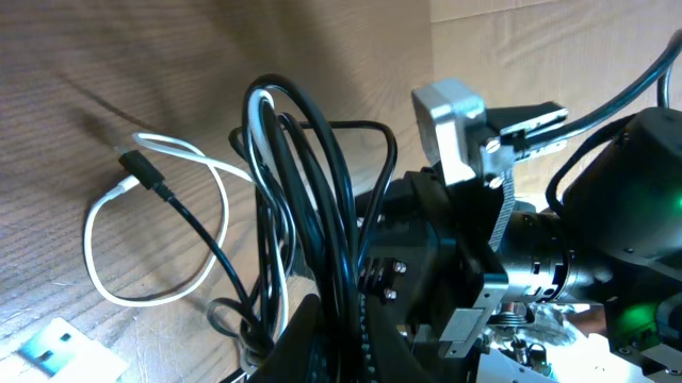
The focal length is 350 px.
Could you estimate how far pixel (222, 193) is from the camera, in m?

approx. 0.271 m

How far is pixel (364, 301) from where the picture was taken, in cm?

approx. 8.8 cm

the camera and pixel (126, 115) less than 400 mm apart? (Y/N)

Y

